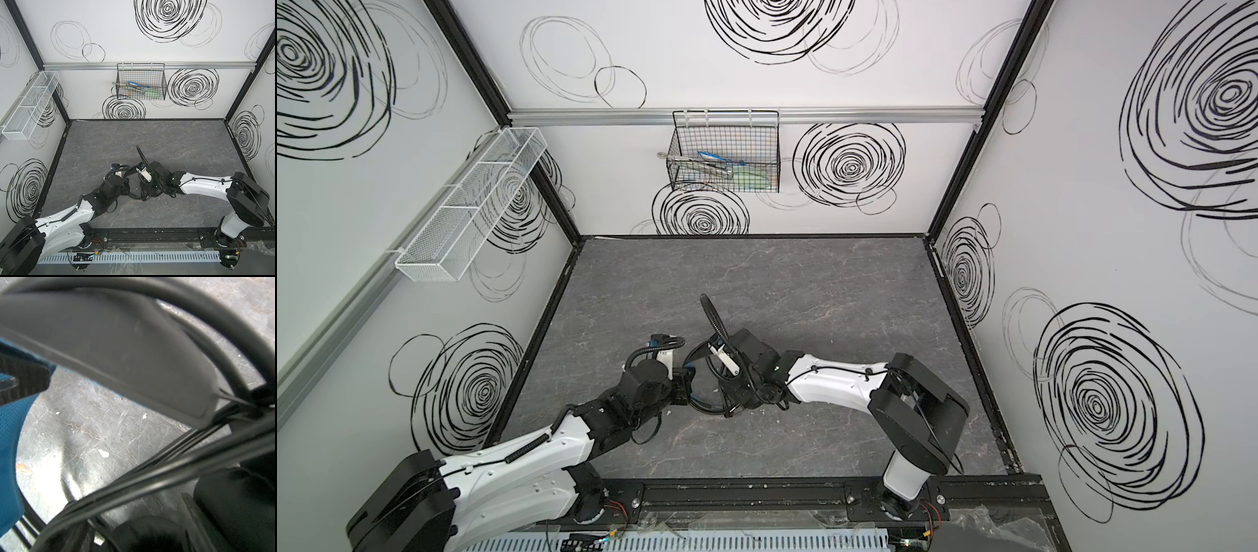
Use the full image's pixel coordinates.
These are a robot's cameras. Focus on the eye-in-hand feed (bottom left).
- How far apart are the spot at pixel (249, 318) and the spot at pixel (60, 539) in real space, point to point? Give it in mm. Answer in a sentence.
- Going straight from the spot at pixel (249, 318) to the spot at pixel (60, 539) covers 247 millimeters.
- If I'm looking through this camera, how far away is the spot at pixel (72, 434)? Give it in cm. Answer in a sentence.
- The spot at pixel (72, 434) is at a depth of 15.9 centimeters.
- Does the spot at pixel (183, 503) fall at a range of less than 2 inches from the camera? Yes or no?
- no
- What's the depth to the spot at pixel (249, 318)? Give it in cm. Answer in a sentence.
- The spot at pixel (249, 318) sits 17.6 centimeters from the camera.
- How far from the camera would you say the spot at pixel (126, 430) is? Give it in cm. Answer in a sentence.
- Looking through the camera, the spot at pixel (126, 430) is about 15.8 centimeters away.
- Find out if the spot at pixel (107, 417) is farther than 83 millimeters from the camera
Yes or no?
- yes
